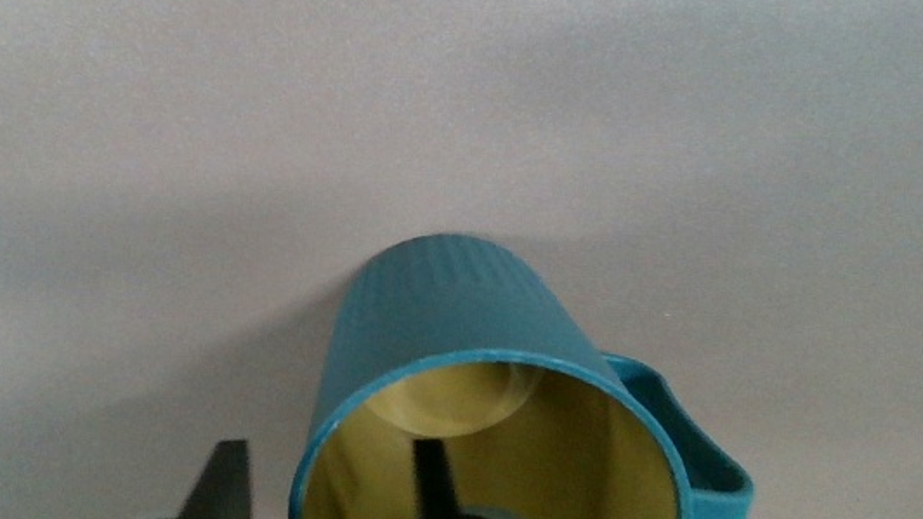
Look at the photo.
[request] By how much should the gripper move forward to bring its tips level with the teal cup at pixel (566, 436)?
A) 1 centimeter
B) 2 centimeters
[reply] B
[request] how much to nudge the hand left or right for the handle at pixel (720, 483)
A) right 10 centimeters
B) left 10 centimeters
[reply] A
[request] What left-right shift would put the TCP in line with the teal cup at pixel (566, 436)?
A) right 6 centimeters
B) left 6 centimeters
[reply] A
